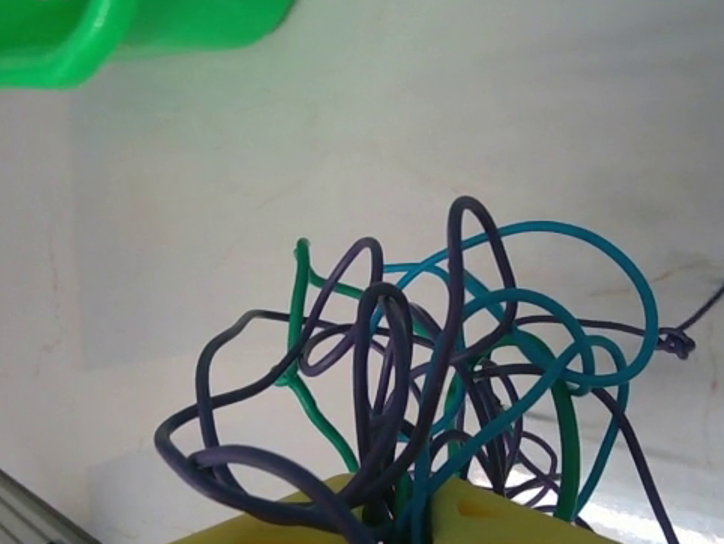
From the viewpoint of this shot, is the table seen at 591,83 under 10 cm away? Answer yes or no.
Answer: no
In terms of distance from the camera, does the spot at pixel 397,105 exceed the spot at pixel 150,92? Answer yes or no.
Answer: no
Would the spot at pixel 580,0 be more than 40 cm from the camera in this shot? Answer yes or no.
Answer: no
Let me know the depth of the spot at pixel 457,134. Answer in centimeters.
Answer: 21.7
